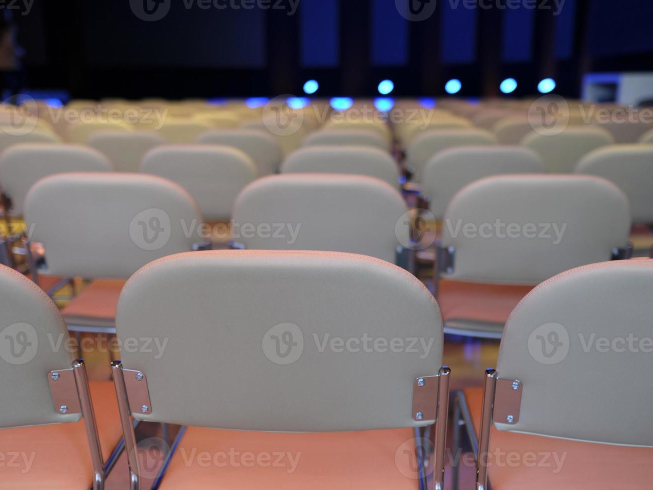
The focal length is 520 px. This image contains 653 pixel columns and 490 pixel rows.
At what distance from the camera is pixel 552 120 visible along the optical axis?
409cm

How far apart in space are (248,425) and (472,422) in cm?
58

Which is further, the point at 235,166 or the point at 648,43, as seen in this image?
the point at 648,43

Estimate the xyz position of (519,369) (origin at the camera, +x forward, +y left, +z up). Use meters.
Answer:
(0.89, -0.33, -0.22)

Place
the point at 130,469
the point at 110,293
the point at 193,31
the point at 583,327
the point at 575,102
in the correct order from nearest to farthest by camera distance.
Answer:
the point at 583,327, the point at 130,469, the point at 110,293, the point at 575,102, the point at 193,31

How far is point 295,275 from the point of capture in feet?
2.62

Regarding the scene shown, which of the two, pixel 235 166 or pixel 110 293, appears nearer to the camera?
pixel 110 293

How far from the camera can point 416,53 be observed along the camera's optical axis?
14.8m

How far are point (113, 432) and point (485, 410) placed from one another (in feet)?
2.79

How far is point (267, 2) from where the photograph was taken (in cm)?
1372

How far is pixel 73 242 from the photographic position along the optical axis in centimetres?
167

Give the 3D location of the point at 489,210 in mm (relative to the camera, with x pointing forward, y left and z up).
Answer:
(1586, -500, 106)

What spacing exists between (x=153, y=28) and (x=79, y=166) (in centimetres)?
1308

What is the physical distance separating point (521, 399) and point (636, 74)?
12091mm

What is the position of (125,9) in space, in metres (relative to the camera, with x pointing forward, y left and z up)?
(13.28, 5.19, 6.07)

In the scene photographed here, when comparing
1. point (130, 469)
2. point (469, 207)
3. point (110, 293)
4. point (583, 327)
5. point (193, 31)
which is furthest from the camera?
point (193, 31)

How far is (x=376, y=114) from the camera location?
20.6ft

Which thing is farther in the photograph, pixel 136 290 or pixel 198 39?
pixel 198 39

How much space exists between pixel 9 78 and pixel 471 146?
37.4 ft

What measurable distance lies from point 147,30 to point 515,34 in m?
10.1

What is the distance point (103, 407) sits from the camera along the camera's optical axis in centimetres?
132

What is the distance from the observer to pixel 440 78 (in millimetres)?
14643

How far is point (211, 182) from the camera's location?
8.07 feet
